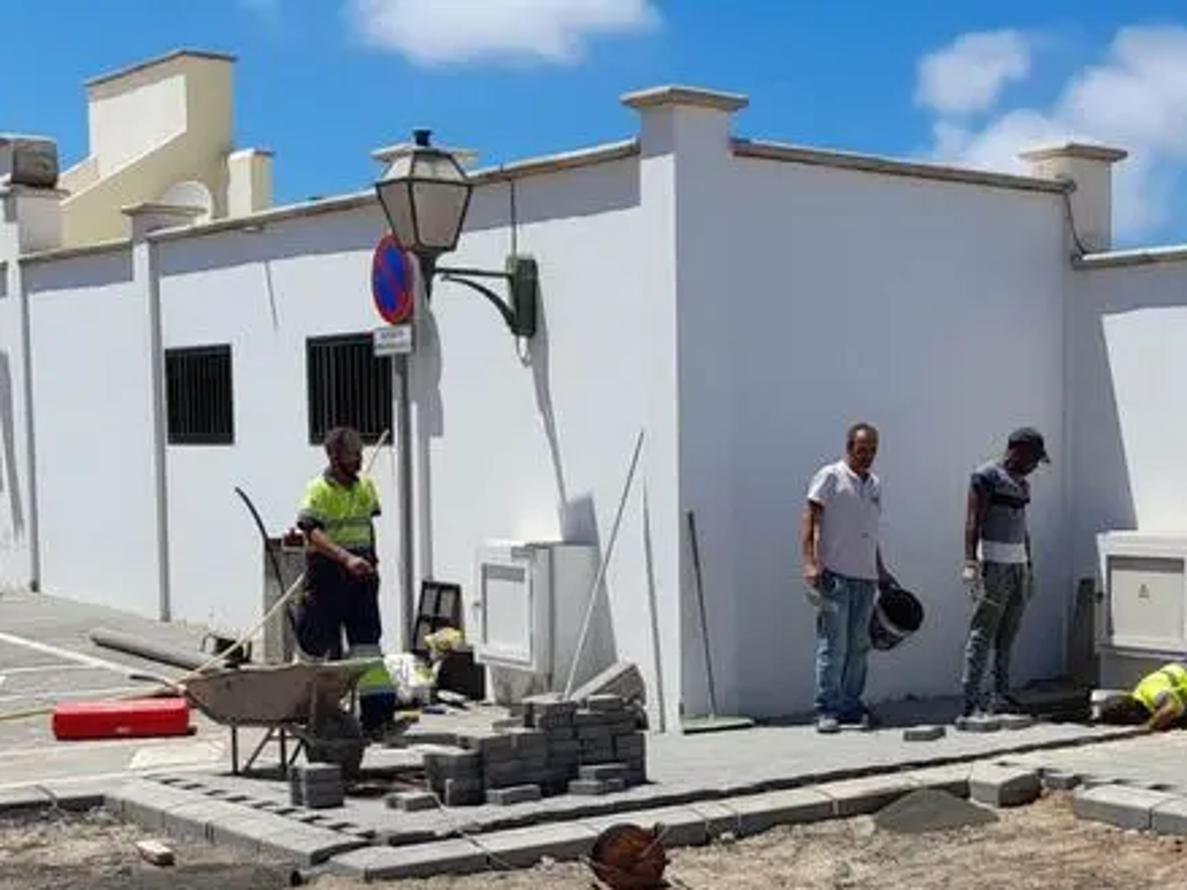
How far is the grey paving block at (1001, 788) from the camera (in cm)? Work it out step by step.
Opposite edges: (967, 785), (1043, 785)
Actual size ≈ 40.1 cm
Size in pixels = 1043 - 967 = 76 px
Focal length ≈ 2200 px
Depth = focal length · actual size / size in pixels = 2200 · 40.1 / 76 = 1160.8 cm
